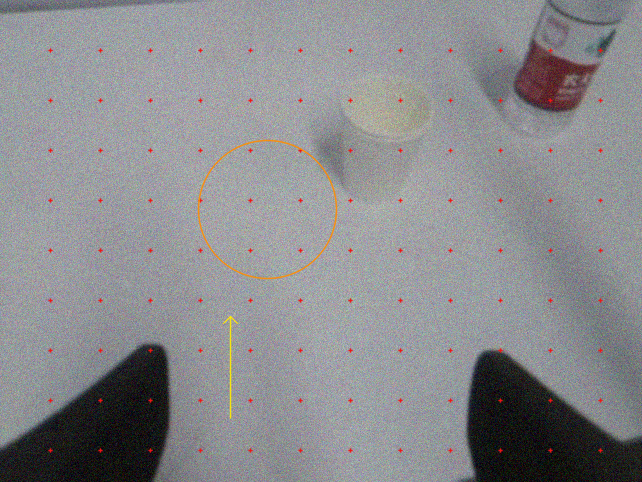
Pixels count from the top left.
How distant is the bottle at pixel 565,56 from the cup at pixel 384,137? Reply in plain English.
Approximately 16.3 cm.
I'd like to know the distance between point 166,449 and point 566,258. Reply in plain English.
Just about 30.8 cm.
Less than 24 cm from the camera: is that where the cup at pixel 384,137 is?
no
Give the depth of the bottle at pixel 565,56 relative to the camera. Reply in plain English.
Roughly 42.8 cm from the viewpoint.
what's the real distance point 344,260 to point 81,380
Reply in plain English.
19.0 cm
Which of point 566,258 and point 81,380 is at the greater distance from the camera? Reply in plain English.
Point 566,258, by depth.
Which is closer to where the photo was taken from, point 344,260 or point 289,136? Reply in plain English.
Point 344,260 is nearer.
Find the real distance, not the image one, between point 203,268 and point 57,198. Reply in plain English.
I'd say 13.5 cm.
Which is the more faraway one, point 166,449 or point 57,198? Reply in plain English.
Point 57,198 is the more distant one.
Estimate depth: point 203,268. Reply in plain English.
The depth is 40.0 cm.
